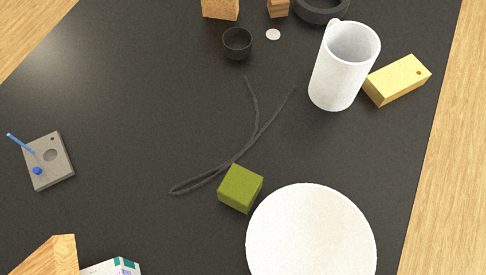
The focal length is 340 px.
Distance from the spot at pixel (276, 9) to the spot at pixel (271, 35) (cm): 4.5
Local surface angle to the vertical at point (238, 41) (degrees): 90
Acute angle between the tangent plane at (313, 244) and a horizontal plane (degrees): 0
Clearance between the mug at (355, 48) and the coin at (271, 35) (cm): 8.2
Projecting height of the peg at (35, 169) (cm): 0.7
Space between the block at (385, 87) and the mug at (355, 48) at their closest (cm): 1.2
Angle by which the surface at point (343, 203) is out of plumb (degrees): 19
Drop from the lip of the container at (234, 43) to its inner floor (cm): 2.0
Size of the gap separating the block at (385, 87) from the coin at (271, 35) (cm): 15.4
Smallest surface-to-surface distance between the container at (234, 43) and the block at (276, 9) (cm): 6.4
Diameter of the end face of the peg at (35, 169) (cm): 0.9
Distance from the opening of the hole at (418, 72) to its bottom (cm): 0.4
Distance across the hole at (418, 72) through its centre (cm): 0.8
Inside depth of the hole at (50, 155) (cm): 0.6
